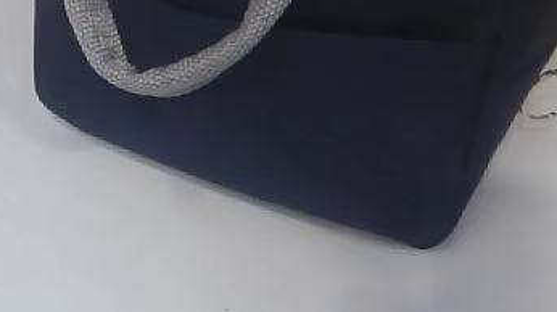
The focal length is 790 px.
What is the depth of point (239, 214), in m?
0.363
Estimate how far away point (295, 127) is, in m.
0.320
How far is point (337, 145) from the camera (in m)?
0.321
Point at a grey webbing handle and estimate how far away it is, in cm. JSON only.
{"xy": [165, 78], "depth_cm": 28.2}
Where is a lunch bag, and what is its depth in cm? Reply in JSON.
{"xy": [327, 105], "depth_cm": 30.8}
